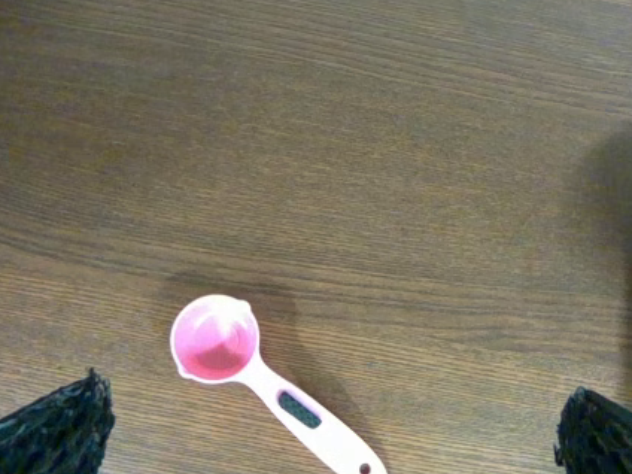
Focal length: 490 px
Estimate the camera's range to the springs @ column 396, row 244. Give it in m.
I'd need a view that shows the springs, and this one doesn't.
